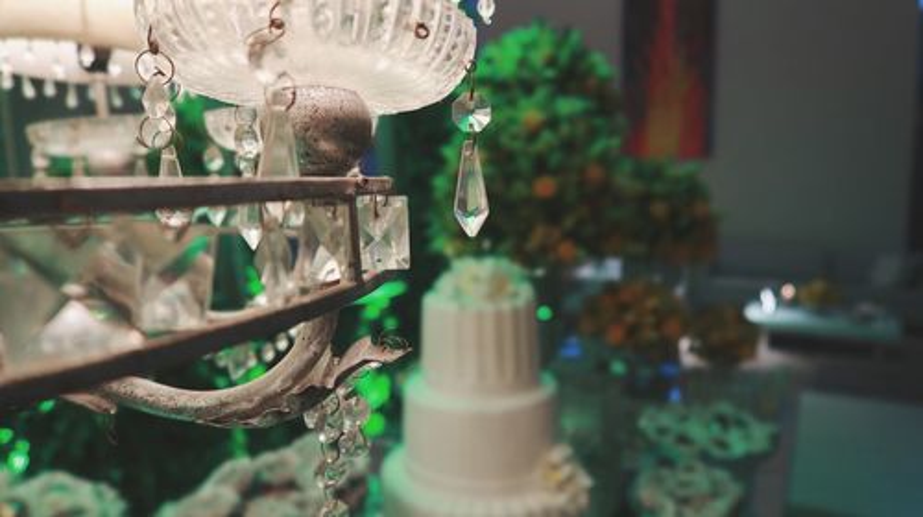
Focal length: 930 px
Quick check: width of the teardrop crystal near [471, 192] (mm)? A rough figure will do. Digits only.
12
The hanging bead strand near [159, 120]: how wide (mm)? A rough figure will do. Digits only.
14
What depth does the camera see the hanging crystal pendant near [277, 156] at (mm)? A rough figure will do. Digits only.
316
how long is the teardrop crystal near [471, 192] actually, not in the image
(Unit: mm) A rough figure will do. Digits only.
40
